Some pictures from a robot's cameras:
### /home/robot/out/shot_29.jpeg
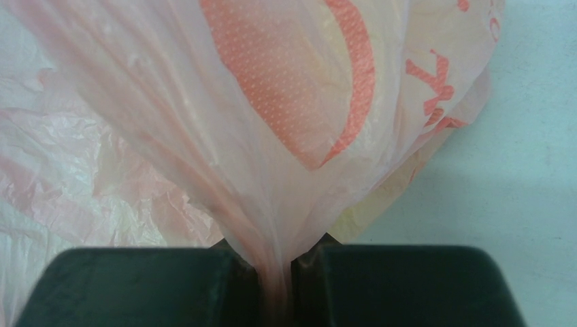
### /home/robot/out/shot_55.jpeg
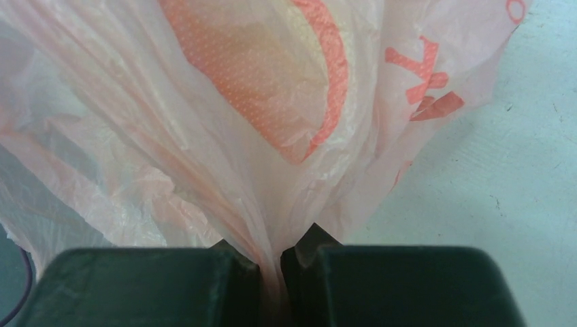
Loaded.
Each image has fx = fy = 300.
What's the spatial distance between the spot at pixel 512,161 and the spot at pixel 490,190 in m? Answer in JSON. {"answer_m": 0.021}
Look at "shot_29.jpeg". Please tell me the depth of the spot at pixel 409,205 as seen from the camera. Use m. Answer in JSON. {"answer_m": 0.183}
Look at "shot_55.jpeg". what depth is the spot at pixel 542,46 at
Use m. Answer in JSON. {"answer_m": 0.169}
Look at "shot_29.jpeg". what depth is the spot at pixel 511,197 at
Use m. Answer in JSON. {"answer_m": 0.167}
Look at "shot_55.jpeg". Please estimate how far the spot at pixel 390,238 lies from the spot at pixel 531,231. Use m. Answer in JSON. {"answer_m": 0.079}
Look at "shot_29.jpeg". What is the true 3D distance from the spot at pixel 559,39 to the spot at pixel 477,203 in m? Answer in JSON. {"answer_m": 0.099}
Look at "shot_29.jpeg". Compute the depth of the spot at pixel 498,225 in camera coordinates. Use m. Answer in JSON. {"answer_m": 0.170}
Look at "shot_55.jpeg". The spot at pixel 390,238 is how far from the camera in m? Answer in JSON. {"answer_m": 0.202}
